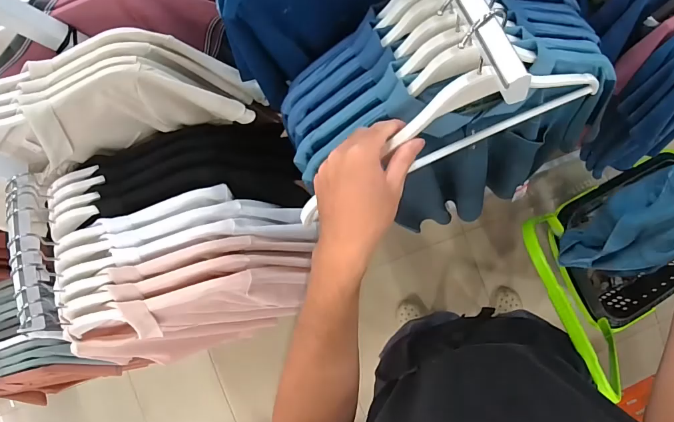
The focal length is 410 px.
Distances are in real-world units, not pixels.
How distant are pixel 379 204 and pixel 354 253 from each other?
0.155ft

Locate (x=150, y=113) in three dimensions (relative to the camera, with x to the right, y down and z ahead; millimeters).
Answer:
(-268, -143, 528)

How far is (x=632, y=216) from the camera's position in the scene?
19.10 inches

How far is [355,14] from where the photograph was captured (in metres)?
0.449

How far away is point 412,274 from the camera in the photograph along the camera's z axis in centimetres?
149.1

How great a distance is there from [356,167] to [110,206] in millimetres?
377

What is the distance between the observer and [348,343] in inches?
14.72

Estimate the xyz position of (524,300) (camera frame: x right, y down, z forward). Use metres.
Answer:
(0.673, 0.316, 1.334)

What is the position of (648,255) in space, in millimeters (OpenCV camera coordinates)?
(437, 52, 451)

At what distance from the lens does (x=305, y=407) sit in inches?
14.46

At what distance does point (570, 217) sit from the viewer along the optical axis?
0.968m

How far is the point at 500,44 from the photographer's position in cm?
24.4

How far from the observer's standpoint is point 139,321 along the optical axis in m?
0.501

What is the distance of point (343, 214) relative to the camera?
1.177ft
